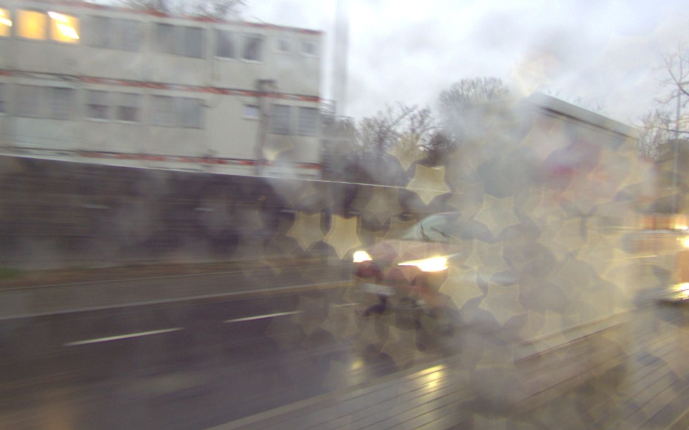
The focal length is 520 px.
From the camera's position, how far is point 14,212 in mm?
8970

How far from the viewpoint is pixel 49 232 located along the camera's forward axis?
946 cm

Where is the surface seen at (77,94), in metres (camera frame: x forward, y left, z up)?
(19.15, 10.33, 4.50)

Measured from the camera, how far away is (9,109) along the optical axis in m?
18.4

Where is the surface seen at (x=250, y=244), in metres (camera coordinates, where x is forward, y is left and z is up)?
(12.76, 2.35, -0.71)

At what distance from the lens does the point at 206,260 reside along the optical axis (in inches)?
466

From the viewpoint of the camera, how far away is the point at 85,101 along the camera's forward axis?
19.3 m

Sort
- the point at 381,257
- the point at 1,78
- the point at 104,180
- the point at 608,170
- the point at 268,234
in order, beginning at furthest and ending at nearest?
the point at 1,78
the point at 268,234
the point at 104,180
the point at 381,257
the point at 608,170

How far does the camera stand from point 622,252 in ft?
19.8

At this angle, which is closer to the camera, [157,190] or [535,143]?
[535,143]

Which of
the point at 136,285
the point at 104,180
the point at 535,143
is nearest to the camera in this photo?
the point at 535,143

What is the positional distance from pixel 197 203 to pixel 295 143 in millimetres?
10668

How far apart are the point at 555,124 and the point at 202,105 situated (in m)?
25.6

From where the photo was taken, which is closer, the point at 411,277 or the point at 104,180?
the point at 411,277

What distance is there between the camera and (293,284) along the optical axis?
9.72 metres

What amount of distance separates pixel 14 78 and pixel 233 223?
12.5m

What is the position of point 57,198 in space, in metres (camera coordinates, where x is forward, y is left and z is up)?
(9.52, 5.53, 0.31)

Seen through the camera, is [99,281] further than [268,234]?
No

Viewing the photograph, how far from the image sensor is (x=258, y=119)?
2142cm

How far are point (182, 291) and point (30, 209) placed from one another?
3.52m

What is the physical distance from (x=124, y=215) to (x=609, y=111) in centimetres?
884

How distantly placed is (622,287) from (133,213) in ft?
29.1

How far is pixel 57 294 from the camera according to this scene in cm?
753
